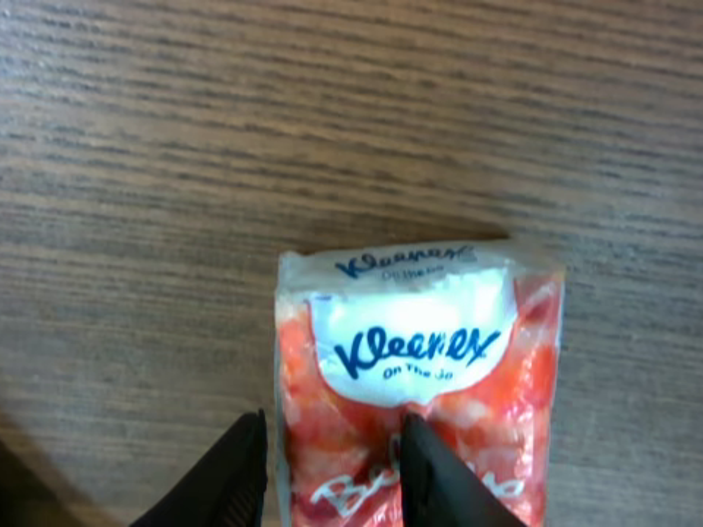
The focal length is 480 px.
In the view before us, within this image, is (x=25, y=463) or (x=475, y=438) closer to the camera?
(x=475, y=438)

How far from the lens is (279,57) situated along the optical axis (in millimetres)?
91

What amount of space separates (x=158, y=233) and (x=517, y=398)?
0.255 feet

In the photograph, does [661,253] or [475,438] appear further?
[661,253]

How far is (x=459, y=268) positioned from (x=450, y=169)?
0.026 m

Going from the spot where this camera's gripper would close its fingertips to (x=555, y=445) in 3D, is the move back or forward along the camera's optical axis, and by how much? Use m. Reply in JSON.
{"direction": "forward", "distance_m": 0.026}

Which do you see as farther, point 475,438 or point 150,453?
point 150,453

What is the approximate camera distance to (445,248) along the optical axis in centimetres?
9.4

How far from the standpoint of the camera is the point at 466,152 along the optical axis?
0.325 feet

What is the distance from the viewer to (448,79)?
3.74 inches

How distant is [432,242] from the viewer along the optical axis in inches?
3.97

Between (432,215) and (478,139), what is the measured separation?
1.8 centimetres

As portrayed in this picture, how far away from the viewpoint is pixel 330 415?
3.26 inches

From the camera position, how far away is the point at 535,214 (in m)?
0.104

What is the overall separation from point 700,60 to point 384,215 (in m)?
0.071

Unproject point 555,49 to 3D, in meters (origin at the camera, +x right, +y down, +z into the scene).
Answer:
(0.041, -0.043, 0.095)

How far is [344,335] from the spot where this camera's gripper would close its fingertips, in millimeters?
27

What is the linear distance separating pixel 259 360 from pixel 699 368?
10.6cm

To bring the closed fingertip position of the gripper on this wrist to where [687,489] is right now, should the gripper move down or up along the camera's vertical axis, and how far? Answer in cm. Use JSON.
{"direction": "down", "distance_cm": 2.5}

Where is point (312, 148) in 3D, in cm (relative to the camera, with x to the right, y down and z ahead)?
(-0.8, -2.3, 9.6)

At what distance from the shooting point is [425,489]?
73 millimetres

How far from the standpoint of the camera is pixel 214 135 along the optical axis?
0.306ft

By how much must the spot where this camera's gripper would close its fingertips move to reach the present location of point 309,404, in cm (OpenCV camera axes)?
(-0.4, -1.0, -1.3)

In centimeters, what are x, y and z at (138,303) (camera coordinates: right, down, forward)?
(-4.6, 0.9, 10.1)

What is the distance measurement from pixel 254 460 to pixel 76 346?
0.050 meters
